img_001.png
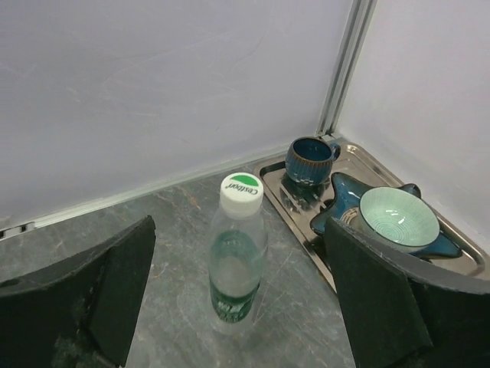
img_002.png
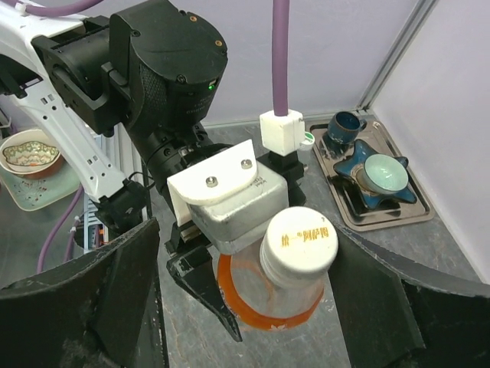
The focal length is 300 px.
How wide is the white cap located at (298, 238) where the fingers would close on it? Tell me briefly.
It's about 2.7 centimeters across.
